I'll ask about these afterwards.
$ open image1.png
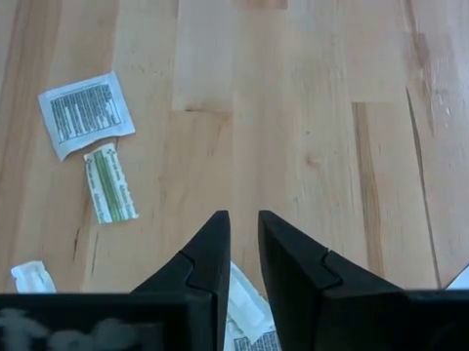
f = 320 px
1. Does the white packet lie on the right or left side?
left
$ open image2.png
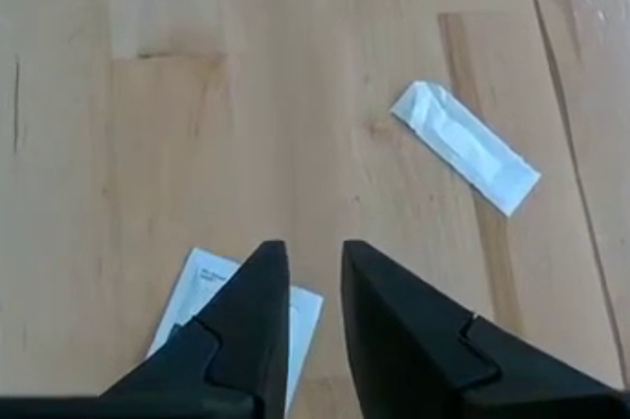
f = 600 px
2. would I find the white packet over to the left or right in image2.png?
left
